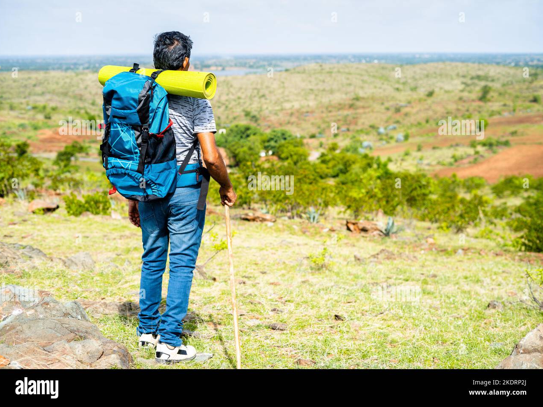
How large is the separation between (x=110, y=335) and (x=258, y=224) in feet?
18.2

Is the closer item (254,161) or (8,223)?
(8,223)

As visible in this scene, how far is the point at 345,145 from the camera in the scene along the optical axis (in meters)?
36.9

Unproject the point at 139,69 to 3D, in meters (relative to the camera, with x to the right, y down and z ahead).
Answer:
(-0.71, -0.73, 2.54)

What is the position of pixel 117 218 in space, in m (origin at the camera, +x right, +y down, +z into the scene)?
(-2.68, 0.26, 8.18)

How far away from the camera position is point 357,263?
5.97 metres

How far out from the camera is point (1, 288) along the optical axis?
326cm

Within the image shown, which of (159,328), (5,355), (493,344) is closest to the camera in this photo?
(5,355)

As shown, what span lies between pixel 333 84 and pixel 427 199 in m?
66.2

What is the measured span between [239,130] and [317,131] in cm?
1119

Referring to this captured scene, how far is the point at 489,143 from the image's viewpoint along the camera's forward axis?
33208mm

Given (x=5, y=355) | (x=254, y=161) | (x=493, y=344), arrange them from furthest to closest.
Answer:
(x=254, y=161)
(x=493, y=344)
(x=5, y=355)

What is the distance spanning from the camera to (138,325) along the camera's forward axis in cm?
291

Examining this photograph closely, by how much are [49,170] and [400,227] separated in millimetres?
15263

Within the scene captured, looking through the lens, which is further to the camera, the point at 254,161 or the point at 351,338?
the point at 254,161

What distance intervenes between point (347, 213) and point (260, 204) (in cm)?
206

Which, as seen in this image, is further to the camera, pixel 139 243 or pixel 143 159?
pixel 139 243

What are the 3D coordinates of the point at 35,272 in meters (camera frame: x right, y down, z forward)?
(-2.17, 0.64, 4.31)

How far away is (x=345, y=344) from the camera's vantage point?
318 cm

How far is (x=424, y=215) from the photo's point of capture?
35.6 ft

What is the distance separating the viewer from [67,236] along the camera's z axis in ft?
21.1

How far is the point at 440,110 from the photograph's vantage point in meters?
49.9

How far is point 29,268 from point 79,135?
160 feet
